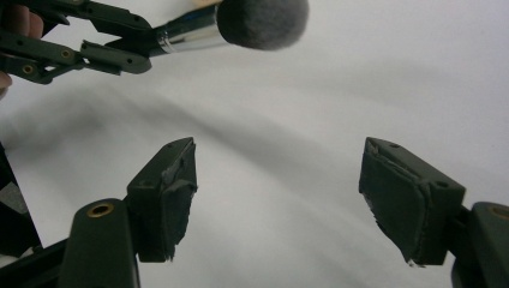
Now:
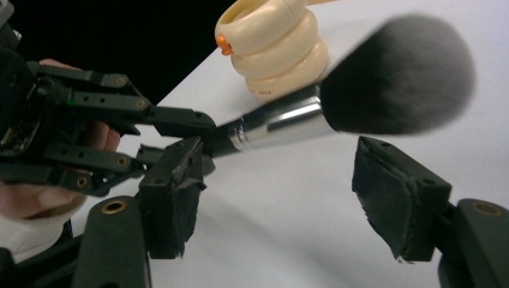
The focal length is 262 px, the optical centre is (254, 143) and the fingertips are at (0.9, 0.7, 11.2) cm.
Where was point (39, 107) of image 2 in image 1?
out of view
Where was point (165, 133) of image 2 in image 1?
[102, 30]
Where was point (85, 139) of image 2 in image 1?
[8, 20]
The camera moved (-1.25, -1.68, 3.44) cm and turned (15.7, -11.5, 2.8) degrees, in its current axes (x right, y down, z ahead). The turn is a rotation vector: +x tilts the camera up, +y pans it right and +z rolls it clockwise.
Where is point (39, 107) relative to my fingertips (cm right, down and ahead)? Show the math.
Match in image 1: out of view, so can't triangulate
Depth by eye ≈ 14.7 cm
Right of the camera ≈ -12.2 cm
Down from the camera ≈ -2.1 cm
Offset = (right, down, depth) − fingertips = (-12.2, -2.1, 14.7) − (0.9, 0.7, 11.2) = (-13.1, -2.8, 3.5) cm
Would the fingertips close on that exact spot? no
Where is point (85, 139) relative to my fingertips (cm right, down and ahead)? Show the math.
Match in image 1: (8, 20)
Lens distortion: small
Corrected for the turn = (8, 20) rotated by (-15.7, 11.5, -2.8) degrees = (102, 118)
Disparity in y = 118 − 139 = -21 px
Pixels from centre = 118 − 143 = -25 px
Depth = (focal length × move down − pixels from centre × move ahead) ÷ disparity = (262 × (-1.68) − (-25) × 3.44) ÷ (-21) = (-440.16 − (-86)) ÷ (-21) = -354.16 ÷ (-21) = 16.9 cm
Right of the camera = (x − centre x) × depth ÷ focal length = (85 − 254) × 16.9 ÷ 262 = -10.9 cm
Down from the camera = (y − centre y) × depth ÷ focal length = (139 − 143) × 16.9 ÷ 262 = -0.3 cm
Offset = (right, down, depth) − fingertips = (-10.9, -0.3, 16.9) − (0.9, 0.7, 11.2) = (-11.8, -1.0, 5.7) cm
Would the fingertips close on that exact spot? no
